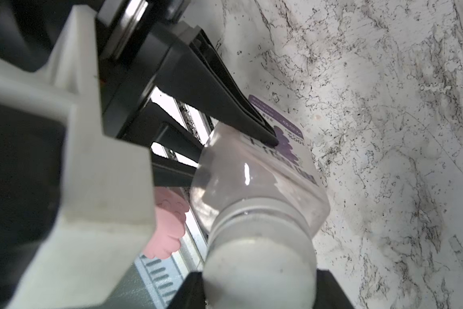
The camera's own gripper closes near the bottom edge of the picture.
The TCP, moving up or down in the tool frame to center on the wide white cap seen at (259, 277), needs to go 0.012 meters up.
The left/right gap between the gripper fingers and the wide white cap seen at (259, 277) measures 0.002 meters to the left.
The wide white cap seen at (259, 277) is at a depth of 0.086 meters.
